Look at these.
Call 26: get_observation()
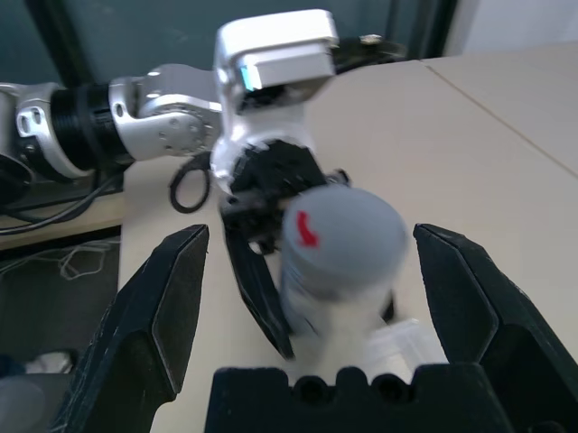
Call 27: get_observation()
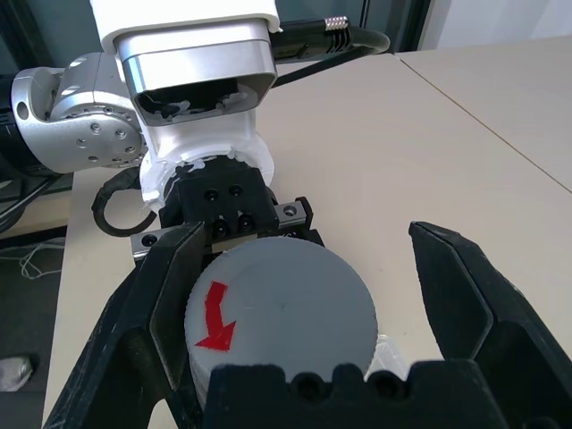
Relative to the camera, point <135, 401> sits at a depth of 0.075 m.
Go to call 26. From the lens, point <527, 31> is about 1.473 m away.
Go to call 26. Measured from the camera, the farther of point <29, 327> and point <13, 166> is point <29, 327>.
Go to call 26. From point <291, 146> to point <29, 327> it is 1.281 m.
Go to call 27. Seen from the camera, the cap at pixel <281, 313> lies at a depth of 0.093 m.
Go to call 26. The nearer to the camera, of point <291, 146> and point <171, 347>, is point <171, 347>.
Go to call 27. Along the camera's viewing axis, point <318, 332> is 0.091 m out.
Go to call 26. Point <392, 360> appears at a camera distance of 0.315 m.
